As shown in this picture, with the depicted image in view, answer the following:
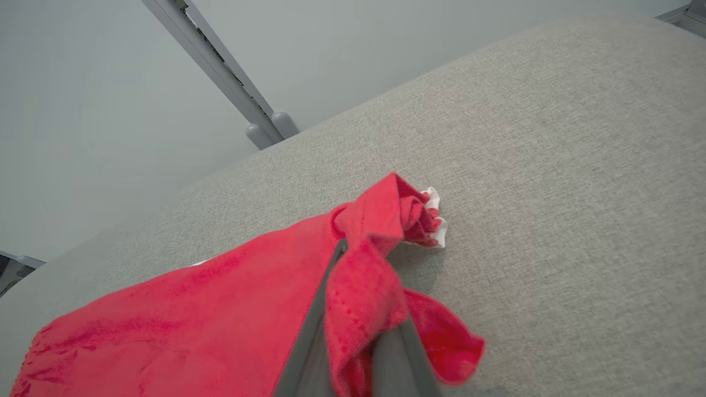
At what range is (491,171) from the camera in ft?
0.571

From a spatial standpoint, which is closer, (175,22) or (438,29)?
(175,22)

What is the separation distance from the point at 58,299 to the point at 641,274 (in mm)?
536

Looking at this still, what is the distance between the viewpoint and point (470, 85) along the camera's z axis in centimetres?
23.5

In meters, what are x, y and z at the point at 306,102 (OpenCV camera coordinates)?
(-0.102, -0.259, 0.594)

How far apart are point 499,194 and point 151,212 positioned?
39.6cm

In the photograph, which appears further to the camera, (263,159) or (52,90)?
(52,90)

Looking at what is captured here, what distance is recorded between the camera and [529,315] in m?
0.124

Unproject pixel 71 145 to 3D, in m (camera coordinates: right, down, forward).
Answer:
(-0.638, -0.170, 0.590)

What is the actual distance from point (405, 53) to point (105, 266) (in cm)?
59.8

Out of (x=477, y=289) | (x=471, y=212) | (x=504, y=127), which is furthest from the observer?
(x=504, y=127)

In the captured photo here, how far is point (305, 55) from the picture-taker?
20.45 inches

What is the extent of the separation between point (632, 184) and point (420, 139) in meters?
0.131

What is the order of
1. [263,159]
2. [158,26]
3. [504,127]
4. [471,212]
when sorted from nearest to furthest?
[471,212] < [504,127] < [263,159] < [158,26]

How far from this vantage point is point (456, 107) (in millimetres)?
223

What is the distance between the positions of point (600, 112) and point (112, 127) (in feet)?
2.635

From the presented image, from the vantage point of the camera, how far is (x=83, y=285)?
1.014 ft

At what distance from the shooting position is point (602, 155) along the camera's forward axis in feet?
0.495

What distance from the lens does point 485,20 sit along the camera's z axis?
0.505 m

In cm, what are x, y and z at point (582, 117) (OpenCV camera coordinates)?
(14.8, -6.7, 17.0)

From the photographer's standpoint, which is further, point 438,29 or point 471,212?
point 438,29

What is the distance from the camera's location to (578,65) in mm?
200

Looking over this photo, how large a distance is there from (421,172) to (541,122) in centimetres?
8.6
